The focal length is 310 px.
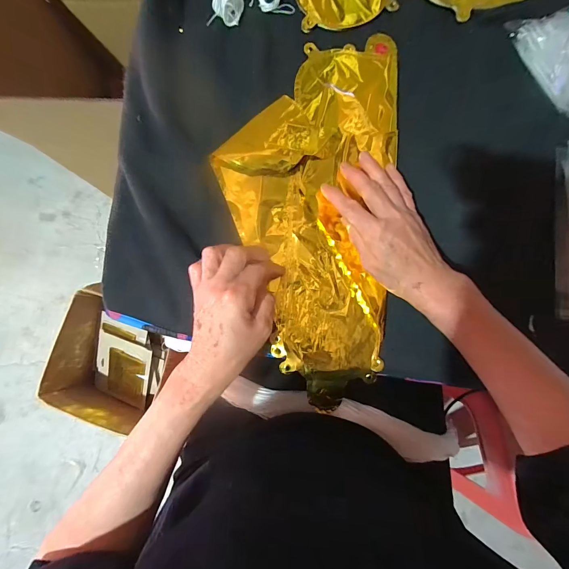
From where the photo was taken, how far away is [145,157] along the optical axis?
37.8 cm

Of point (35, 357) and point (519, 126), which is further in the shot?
point (35, 357)

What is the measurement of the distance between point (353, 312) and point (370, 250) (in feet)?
0.24

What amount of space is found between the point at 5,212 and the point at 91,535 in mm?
1326

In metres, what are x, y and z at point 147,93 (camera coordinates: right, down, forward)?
(-0.169, -0.237, 0.379)

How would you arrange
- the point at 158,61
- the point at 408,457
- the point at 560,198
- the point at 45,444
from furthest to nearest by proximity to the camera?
the point at 45,444
the point at 408,457
the point at 158,61
the point at 560,198

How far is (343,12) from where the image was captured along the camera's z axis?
1.252 feet

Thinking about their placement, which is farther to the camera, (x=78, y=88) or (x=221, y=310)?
(x=78, y=88)

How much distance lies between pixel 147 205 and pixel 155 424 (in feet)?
0.80

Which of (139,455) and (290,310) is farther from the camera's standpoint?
(290,310)

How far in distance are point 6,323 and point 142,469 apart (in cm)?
117.7

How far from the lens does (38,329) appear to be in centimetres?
106.5

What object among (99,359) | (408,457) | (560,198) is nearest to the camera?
(560,198)

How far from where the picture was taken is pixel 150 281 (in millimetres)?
361

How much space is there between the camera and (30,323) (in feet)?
3.48

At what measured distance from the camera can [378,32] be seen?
0.38 m

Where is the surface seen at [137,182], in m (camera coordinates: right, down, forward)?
(-0.178, -0.124, 0.373)

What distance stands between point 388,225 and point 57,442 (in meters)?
1.27

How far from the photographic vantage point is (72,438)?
1033 millimetres

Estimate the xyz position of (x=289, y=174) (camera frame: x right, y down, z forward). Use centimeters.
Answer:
(0.6, -13.2, 36.9)

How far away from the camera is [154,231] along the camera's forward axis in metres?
0.36

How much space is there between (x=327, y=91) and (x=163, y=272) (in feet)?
0.96

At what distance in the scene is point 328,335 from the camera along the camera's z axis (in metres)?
0.35
